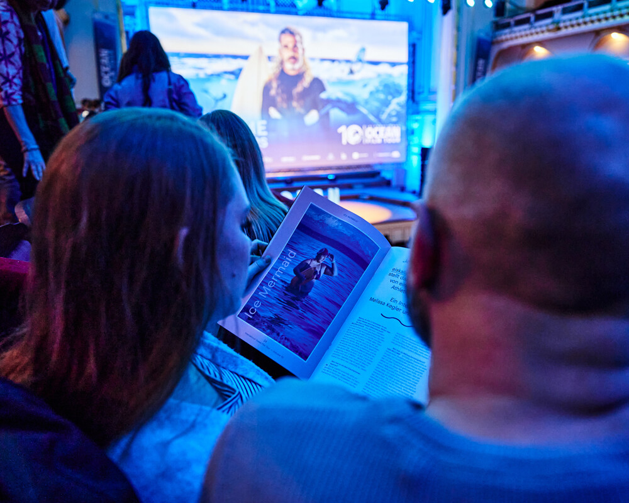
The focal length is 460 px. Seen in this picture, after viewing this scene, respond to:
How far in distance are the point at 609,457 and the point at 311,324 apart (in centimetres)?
53

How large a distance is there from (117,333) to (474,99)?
16.1 inches

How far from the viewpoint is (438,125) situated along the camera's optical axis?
186 inches

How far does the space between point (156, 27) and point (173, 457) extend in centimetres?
379

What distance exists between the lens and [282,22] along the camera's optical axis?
3.91 m

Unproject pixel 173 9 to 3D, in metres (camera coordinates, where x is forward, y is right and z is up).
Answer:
(3.56, -1.09, 1.87)

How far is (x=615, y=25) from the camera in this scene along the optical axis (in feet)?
14.1

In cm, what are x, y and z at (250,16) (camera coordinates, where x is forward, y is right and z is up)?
(379, -53, 194)

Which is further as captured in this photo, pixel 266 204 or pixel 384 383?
pixel 266 204

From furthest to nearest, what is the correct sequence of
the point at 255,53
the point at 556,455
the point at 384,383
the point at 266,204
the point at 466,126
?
1. the point at 255,53
2. the point at 266,204
3. the point at 384,383
4. the point at 466,126
5. the point at 556,455

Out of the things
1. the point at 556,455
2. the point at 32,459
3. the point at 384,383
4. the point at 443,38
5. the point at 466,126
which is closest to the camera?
the point at 556,455

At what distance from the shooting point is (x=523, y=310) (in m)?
0.30

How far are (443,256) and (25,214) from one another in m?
0.92

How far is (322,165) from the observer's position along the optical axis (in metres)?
4.33

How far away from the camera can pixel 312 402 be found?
12.4 inches

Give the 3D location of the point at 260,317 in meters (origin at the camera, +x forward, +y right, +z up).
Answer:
(0.78, -0.09, -0.11)

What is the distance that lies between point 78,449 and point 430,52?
5172mm

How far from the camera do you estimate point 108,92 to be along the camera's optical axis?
7.52ft

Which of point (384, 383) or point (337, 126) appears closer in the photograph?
point (384, 383)

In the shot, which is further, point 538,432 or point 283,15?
point 283,15

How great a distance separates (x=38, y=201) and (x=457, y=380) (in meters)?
0.46

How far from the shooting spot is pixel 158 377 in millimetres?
497

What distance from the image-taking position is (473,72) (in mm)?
5105
